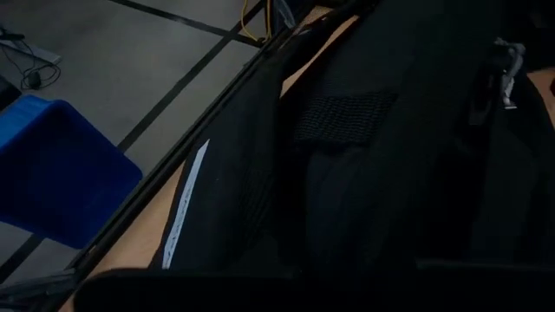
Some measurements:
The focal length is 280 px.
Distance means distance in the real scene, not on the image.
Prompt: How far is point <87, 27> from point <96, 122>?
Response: Approx. 1.10 m

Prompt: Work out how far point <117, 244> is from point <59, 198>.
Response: Approx. 1.01 m

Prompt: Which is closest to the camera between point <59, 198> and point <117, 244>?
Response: Point <117, 244>

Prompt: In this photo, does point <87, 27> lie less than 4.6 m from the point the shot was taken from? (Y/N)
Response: Y

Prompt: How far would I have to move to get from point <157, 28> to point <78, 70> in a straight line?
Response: Approx. 0.66 m

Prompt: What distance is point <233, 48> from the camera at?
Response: Approx. 1.98 m

